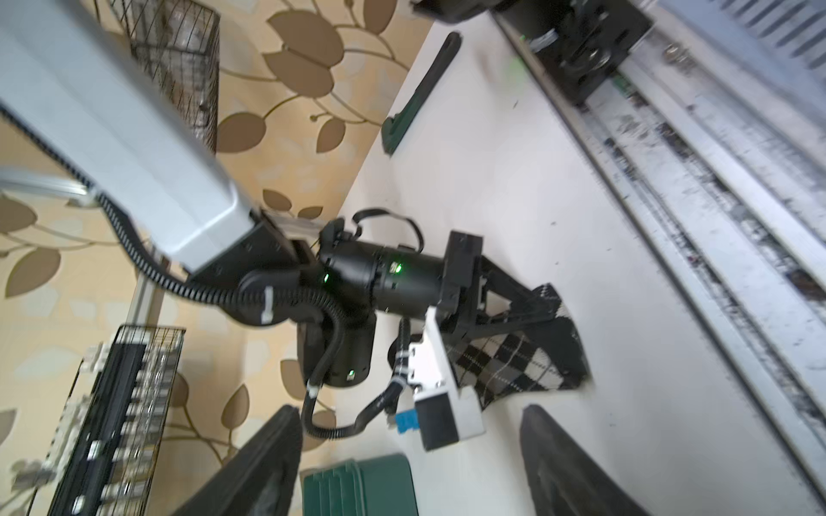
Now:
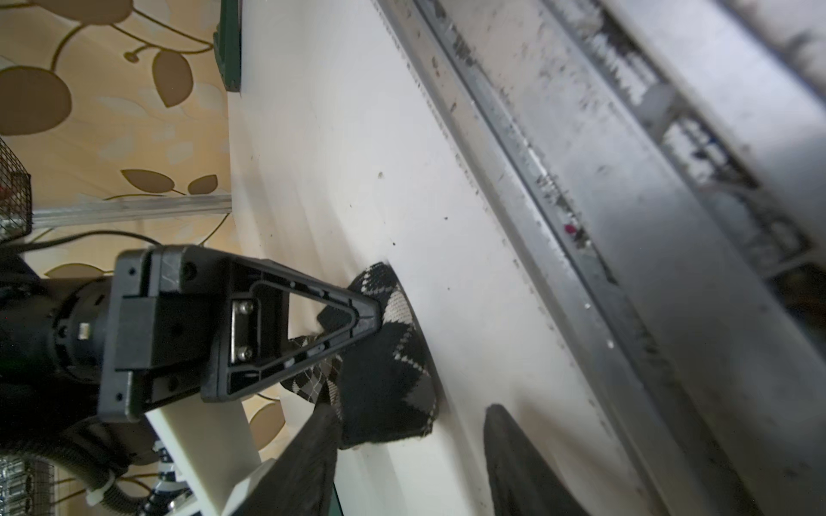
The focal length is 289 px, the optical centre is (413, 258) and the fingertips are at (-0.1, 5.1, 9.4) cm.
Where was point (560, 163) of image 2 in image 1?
[692, 227]
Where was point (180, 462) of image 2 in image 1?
[440, 357]
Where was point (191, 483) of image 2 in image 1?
[442, 374]
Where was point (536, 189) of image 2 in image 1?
[673, 239]
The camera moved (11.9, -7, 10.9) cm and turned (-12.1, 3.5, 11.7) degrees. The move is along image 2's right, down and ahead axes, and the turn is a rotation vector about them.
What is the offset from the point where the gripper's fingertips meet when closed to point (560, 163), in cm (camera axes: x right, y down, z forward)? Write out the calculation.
Same point in image 1: (692, 227)
Lens distortion: small
Without the rotation = (692, 227) rotated by (12.1, -3.5, -11.7) degrees = (658, 111)
Parallax in x = 658 - 560 = 98 px
Pixels from centre = 658 - 413 = 245 px
Depth = (focal length * move right - pixels from centre * move ahead) / parallax = (289 * 11.9 - 245 * 10.9) / 98 = (3439.1 - 2670.5) / 98 = 768.6 / 98 = 7.8 cm
Right of the camera: about 4.0 cm
Down from the camera: about -2.4 cm
From the fingertips = (right, down, depth) - fingertips = (4.0, -2.4, 7.8) - (-0.1, 5.1, 9.4) = (4.1, -7.5, -1.6) cm
If I closed now, would that point be between the fingertips? no
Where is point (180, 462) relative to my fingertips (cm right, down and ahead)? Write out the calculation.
Same point in image 1: (440, 357)
Lens distortion: small
Without the rotation = (440, 357) rotated by (12.1, -3.5, -11.7) degrees = (434, 287)
Parallax in x = 434 - 180 = 254 px
Pixels from centre = 434 - 413 = 21 px
Depth = (focal length * move right - pixels from centre * move ahead) / parallax = (289 * 11.9 - 21 * 10.9) / 254 = (3439.1 - 228.9) / 254 = 3210.2 / 254 = 12.6 cm
Right of the camera: about -10.2 cm
Down from the camera: about 8.4 cm
From the fingertips = (right, down, depth) - fingertips = (-10.2, 8.4, 12.6) - (-0.1, 5.1, 9.4) = (-10.1, 3.3, 3.2) cm
If I closed now, would that point be between the fingertips? no
